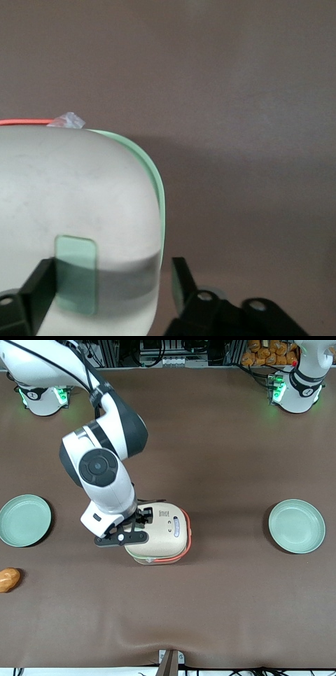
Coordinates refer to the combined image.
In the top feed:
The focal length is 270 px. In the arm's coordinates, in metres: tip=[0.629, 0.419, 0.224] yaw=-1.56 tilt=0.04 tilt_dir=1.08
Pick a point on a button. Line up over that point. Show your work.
Button: at (76, 273)
Going straight down, the gripper lands at: (116, 261)
Error right in the image: about -0.019 m
Error up in the image: about 0.000 m
Image right, in the arm's axes = (cos(yaw), sin(yaw)) = (cos(-1.56), sin(-1.56)) = (0.011, -1.000)
Image up, in the arm's axes = (-sin(yaw), cos(yaw)) = (1.000, 0.011)
Move = error right * image right + error up * image up = -0.019 * (0.011, -1.000) + 0.000 * (1.000, 0.011) = (0.000, 0.019) m
Target = tip + move = (0.629, 0.419) + (0.000, 0.019) = (0.629, 0.438) m
Length of the move = sqrt(0.000^2 + 0.019^2) = 0.019 m
Already lined up (within 0.02 m)? 0.019 < 0.02, so yes
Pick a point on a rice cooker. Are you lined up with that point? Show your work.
Rice cooker: at (40, 224)
Going straight down, the gripper lands at: (116, 261)
Error right in the image: about -0.039 m
Error up in the image: about 0.025 m
Image right, in the arm's axes = (cos(yaw), sin(yaw)) = (cos(-1.56), sin(-1.56)) = (0.011, -1.000)
Image up, in the arm's axes = (-sin(yaw), cos(yaw)) = (1.000, 0.011)
Move = error right * image right + error up * image up = -0.039 * (0.011, -1.000) + 0.025 * (1.000, 0.011) = (0.025, 0.039) m
Target = tip + move = (0.629, 0.419) + (0.025, 0.039) = (0.654, 0.458) m
Length of the move = sqrt(0.025^2 + 0.039^2) = 0.046 m
Lined up (within 0.02 m)? 0.046 >= 0.02, so no
